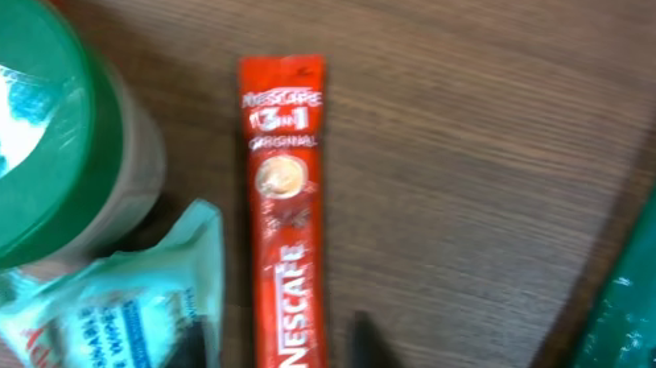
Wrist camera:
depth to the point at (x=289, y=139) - 0.167 m
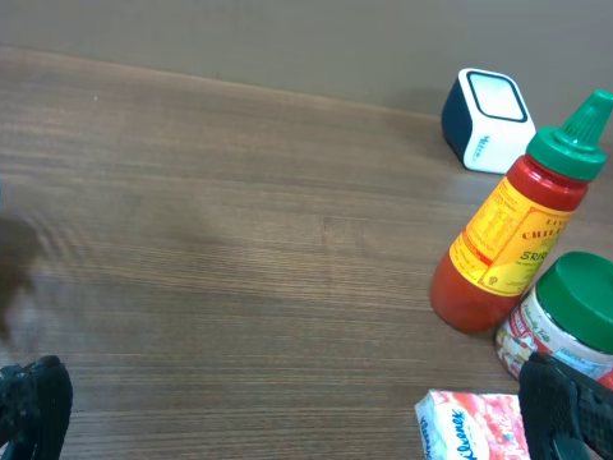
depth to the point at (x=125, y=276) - 0.298 m
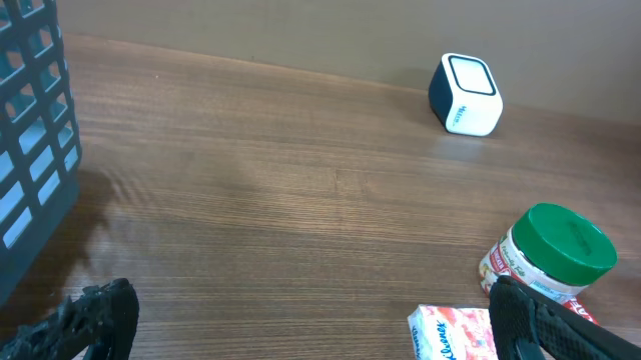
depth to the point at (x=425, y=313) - 0.240 m
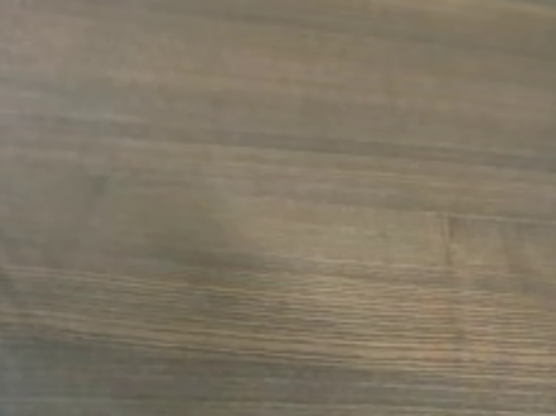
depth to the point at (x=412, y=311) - 0.333 m
